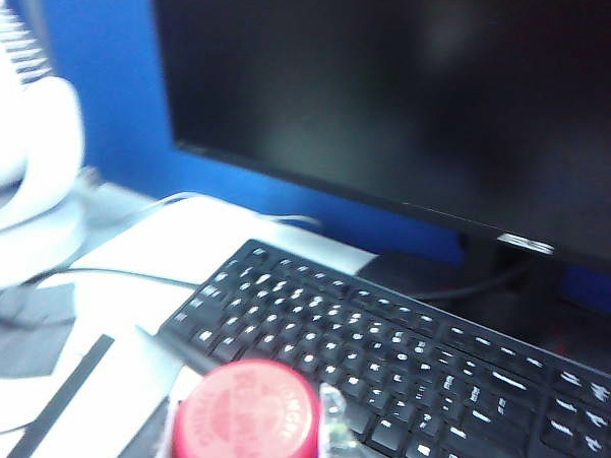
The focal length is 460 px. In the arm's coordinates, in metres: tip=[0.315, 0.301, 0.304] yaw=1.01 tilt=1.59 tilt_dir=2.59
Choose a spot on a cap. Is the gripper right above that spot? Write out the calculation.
Cap: pixel (246, 415)
Where the gripper would land: (248, 406)
Error right in the image ≈ 0.000 m
Error up in the image ≈ -0.007 m
Image right, in the arm's axes = (cos(yaw), sin(yaw)) = (cos(1.01), sin(1.01)) = (0.532, 0.847)
Image up, in the arm's axes = (-sin(yaw), cos(yaw)) = (-0.847, 0.532)
Move = error right · image right + error up · image up = 0.000 · (0.532, 0.847) + (-0.007) · (-0.847, 0.532) = (0.006, -0.004) m
New position = tip + move = (0.315, 0.301) + (0.006, -0.004) = (0.321, 0.297) m
Distance to move = √(0.006² + (-0.004)²) = 0.007 m
Lined up (within 0.02 m)? 0.007 < 0.02, so yes
